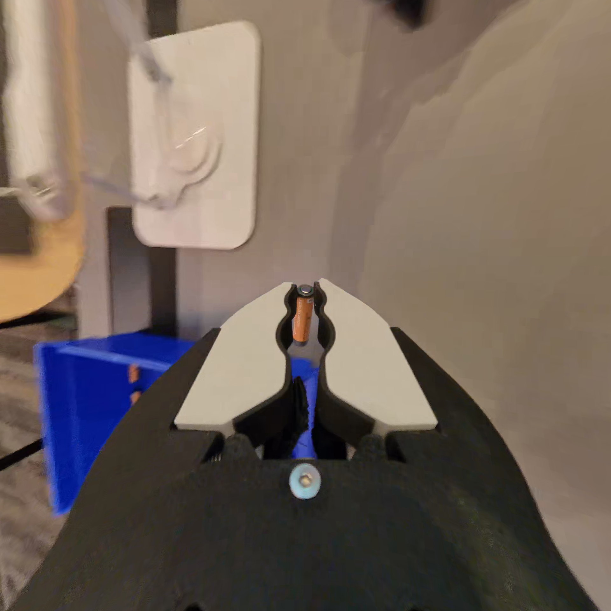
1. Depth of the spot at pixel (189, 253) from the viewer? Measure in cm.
32.5 cm.
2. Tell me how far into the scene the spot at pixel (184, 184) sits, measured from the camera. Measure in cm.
30.2 cm.
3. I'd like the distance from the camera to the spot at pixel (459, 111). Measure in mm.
226 mm.
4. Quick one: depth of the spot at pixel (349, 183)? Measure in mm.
261 mm.
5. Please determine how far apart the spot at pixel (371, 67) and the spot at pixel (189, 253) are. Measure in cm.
27.4 cm.
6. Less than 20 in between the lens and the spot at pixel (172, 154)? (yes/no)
Yes.
